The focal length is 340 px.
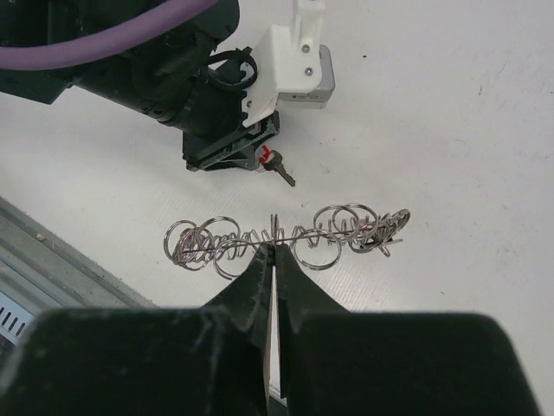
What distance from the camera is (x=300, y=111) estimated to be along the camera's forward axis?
407 millimetres

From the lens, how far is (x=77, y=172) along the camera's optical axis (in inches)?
16.37

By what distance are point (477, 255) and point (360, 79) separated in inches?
9.56

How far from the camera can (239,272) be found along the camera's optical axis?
0.38m

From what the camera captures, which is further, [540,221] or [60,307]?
[60,307]

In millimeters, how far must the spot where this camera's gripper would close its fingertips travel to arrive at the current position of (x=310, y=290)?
59

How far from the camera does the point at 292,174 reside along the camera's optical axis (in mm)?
395

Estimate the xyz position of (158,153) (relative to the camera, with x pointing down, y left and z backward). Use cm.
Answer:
(-6.9, 14.6, -41.2)

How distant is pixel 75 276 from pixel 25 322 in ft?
0.26

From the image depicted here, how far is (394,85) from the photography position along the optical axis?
0.40 metres

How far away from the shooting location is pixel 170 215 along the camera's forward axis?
1.306 ft

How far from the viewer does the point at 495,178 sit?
37.7cm

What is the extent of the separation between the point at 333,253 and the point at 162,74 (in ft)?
0.83

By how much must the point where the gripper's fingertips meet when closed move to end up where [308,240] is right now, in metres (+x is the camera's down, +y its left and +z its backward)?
(0.016, -0.035, -0.230)

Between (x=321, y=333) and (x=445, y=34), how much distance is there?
0.48 m

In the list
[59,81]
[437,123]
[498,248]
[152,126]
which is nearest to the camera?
[59,81]

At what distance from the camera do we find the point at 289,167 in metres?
0.40

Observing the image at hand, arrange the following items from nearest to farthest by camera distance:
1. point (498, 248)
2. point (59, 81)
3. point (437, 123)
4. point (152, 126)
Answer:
point (59, 81) < point (498, 248) < point (437, 123) < point (152, 126)

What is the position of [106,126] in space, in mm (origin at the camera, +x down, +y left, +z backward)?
(-106, 218, -422)

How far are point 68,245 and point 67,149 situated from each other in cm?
12.1

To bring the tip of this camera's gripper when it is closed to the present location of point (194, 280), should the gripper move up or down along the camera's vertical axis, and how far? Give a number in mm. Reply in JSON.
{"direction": "down", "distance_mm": 62}

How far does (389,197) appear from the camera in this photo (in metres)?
0.38

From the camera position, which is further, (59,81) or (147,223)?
(147,223)

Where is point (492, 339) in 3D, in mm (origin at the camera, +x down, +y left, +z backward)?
(13, -21, -33)

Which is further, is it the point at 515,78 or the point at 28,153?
the point at 28,153

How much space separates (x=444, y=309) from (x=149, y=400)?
391mm

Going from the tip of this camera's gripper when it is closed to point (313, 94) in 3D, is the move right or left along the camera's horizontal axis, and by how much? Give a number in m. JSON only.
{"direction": "right", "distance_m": 0.026}
